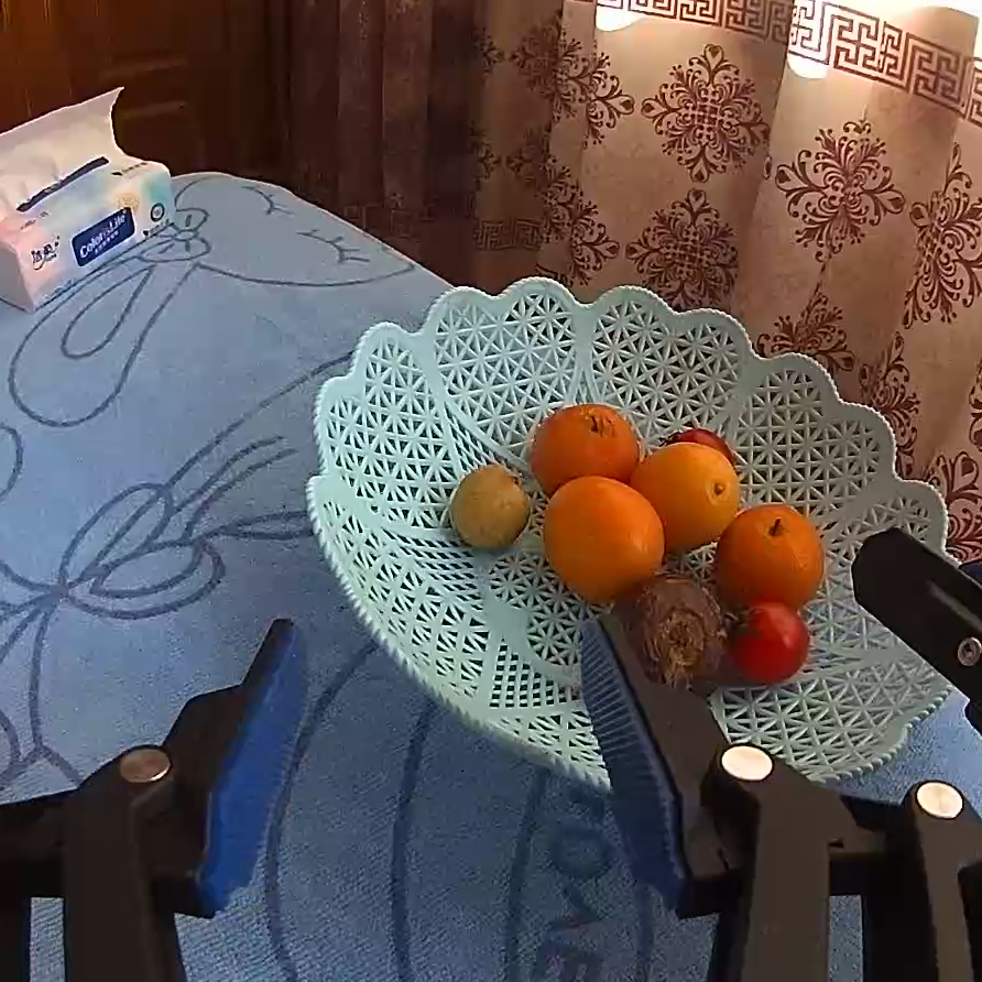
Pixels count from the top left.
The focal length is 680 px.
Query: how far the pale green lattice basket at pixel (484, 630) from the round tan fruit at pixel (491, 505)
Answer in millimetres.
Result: 41 millimetres
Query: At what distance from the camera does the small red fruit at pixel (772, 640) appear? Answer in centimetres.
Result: 18.4 centimetres
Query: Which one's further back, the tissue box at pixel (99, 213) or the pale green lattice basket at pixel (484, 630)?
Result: the tissue box
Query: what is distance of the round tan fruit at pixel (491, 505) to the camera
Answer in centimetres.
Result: 22.3 centimetres
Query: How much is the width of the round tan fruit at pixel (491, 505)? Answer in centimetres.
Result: 2.6 centimetres
